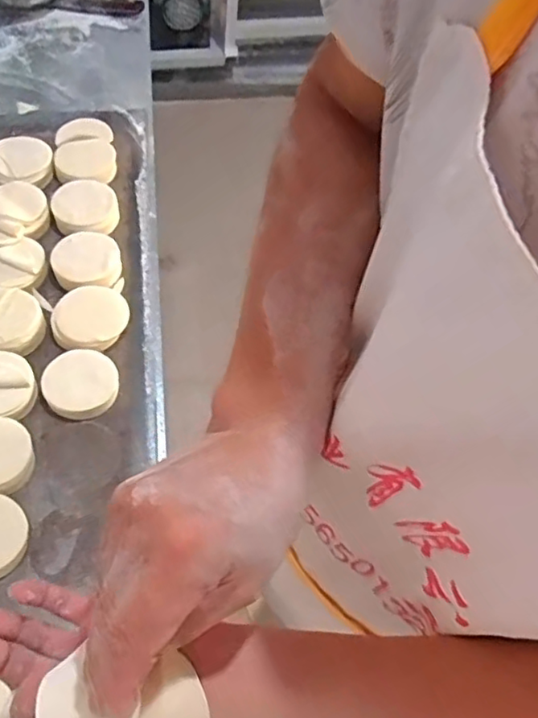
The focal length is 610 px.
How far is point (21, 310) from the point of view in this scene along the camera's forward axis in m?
0.735

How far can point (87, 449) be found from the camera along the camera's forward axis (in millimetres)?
677

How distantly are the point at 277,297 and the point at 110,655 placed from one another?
211 mm

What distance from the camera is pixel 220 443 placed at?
30.8 cm

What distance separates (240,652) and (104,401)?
1.415ft

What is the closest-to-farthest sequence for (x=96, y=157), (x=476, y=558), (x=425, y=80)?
(x=425, y=80)
(x=476, y=558)
(x=96, y=157)

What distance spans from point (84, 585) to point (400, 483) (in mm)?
400

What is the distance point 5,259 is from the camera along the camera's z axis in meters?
0.772

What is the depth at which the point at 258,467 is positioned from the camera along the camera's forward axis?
11.38 inches

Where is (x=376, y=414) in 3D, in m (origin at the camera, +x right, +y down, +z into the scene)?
(0.048, 0.029, 0.306)

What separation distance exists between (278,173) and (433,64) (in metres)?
0.148

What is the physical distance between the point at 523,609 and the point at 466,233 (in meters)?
0.193

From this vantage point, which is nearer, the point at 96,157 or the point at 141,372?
the point at 141,372

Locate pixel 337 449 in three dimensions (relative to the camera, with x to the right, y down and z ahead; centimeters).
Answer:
(3.3, 5.1, 33.5)

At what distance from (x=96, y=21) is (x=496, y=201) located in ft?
3.900

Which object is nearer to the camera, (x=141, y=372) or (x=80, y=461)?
(x=80, y=461)

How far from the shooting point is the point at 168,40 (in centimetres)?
244.4

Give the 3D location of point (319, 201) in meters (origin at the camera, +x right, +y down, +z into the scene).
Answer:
(0.026, -0.092, 0.389)

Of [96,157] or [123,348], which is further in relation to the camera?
[96,157]

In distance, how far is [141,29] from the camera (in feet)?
3.985

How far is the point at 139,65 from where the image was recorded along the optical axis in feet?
3.745

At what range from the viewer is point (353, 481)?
1.170 feet

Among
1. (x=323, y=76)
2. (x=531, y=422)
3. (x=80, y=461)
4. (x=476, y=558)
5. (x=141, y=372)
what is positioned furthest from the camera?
(x=141, y=372)
